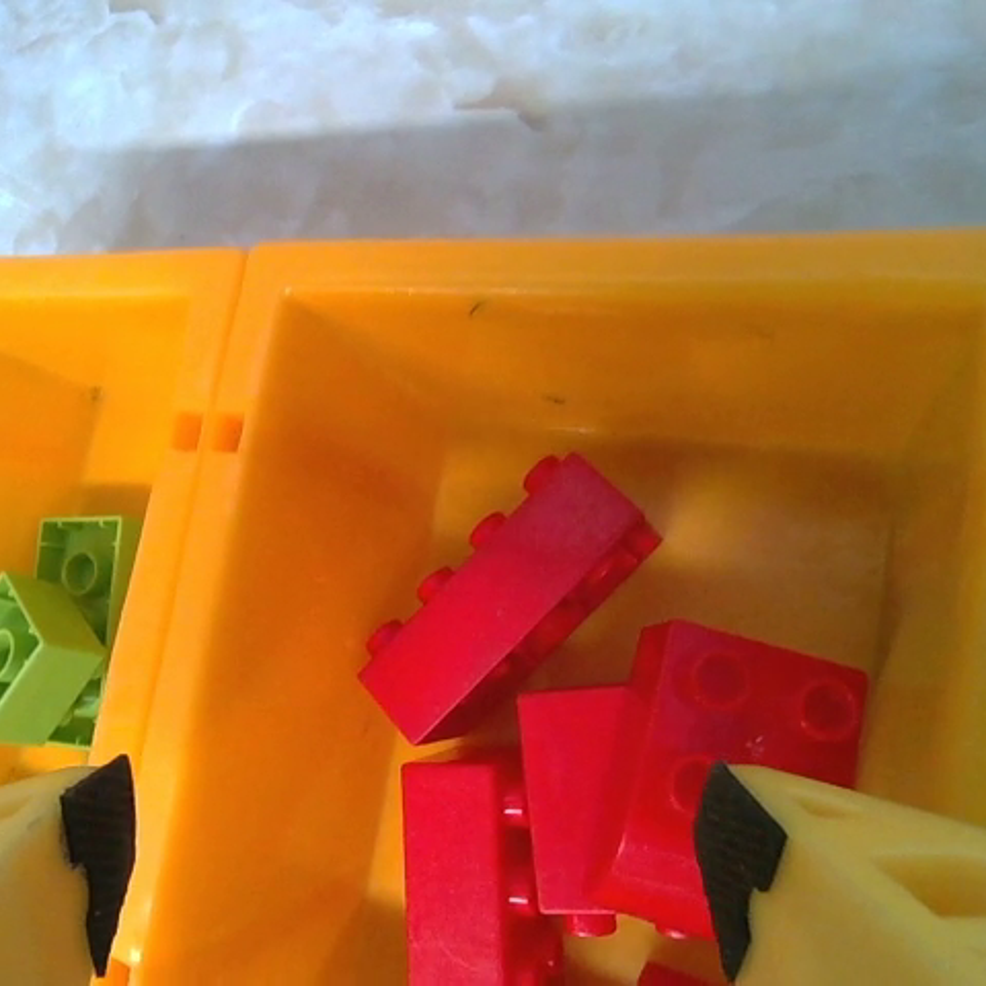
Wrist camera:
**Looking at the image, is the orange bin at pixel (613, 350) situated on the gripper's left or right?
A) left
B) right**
B

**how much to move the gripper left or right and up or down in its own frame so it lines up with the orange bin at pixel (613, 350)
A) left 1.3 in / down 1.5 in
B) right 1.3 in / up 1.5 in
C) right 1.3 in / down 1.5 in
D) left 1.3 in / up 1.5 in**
B

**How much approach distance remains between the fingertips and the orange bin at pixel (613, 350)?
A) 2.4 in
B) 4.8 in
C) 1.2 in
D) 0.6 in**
A

